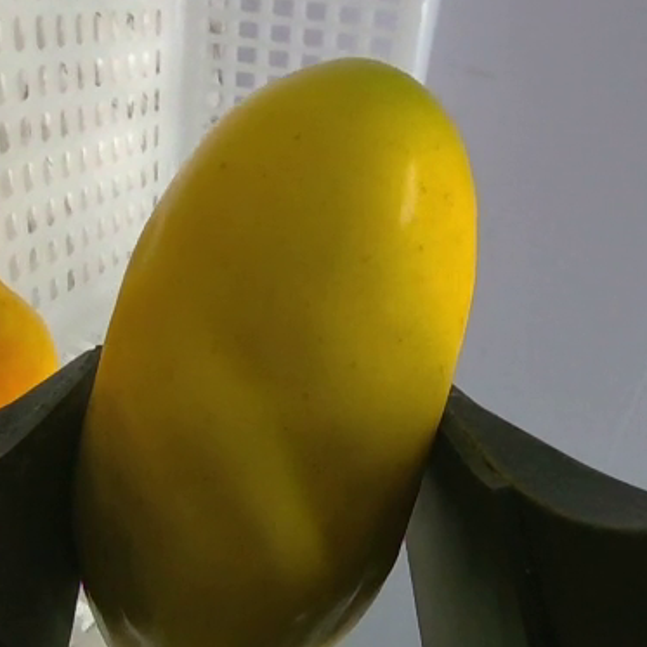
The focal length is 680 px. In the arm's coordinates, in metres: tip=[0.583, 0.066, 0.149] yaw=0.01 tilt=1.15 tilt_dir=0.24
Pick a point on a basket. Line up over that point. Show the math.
Basket: pixel (4, 39)
Where the gripper would land: (8, 285)
Offset right in the picture ≈ 0.063 m
Offset up in the picture ≈ 0.036 m
Picture right, in the arm's axes = (cos(yaw), sin(yaw)) = (cos(0.01), sin(0.01)) = (1.000, 0.010)
Picture up, in the arm's axes = (-sin(yaw), cos(yaw)) = (-0.010, 1.000)
Move = offset right × picture right + offset up × picture up = 0.063 × (1.000, 0.010) + 0.036 × (-0.010, 1.000) = (0.063, 0.037) m
Target = tip + move = (0.583, 0.066) + (0.063, 0.037) = (0.646, 0.103) m
Length of the move = √(0.063² + 0.037²) = 0.073 m
Lined up before the move (within 0.02 m)? 0.073 ≥ 0.02, so no
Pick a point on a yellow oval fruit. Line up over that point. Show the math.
Yellow oval fruit: pixel (281, 349)
Where the gripper would land: (8, 285)
Offset right in the picture ≈ -0.035 m (as if seen from straight overhead; perspective puts the point's pixel right of the landing spot)
Offset up in the picture ≈ 0.044 m (as if seen from straight overhead; perspective puts the point's pixel below the landing spot)
Picture right, in the arm's axes = (cos(yaw), sin(yaw)) = (cos(0.01), sin(0.01)) = (1.000, 0.010)
Picture up, in the arm's axes = (-sin(yaw), cos(yaw)) = (-0.010, 1.000)
Move = offset right × picture right + offset up × picture up = -0.035 × (1.000, 0.010) + 0.044 × (-0.010, 1.000) = (-0.035, 0.044) m
Target = tip + move = (0.583, 0.066) + (-0.035, 0.044) = (0.548, 0.110) m
Length of the move = √((-0.035)² + 0.044²) = 0.056 m
Lined up before the move (within 0.02 m)? 0.056 ≥ 0.02, so no
